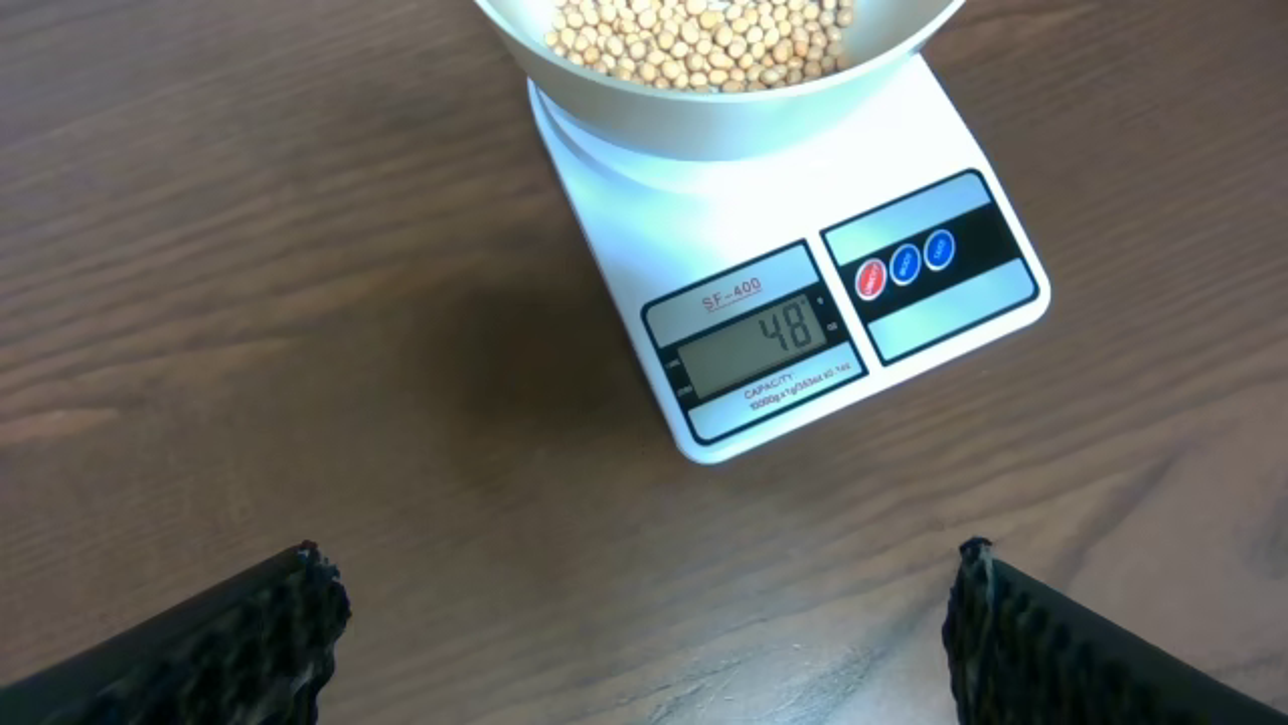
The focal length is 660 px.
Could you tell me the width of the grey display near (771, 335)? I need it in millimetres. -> 20 millimetres.
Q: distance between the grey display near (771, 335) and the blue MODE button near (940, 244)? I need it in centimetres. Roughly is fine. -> 7 centimetres.
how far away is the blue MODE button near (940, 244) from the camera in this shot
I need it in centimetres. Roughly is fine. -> 24 centimetres.
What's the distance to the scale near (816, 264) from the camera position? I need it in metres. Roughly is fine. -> 0.24 metres.
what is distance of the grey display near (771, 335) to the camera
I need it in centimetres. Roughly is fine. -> 24 centimetres.
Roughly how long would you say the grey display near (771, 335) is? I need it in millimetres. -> 51 millimetres.
